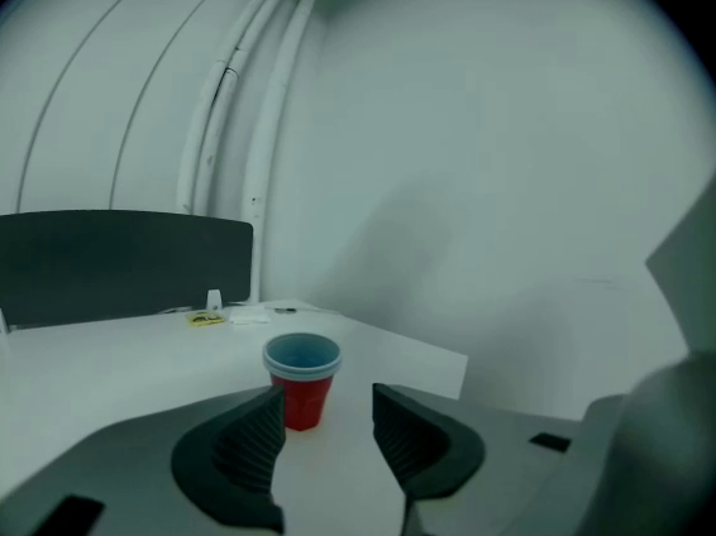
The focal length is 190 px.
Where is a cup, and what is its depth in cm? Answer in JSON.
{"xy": [301, 363], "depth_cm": 19.2}
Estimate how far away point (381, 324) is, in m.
0.582
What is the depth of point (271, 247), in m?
0.726
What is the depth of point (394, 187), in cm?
52.0
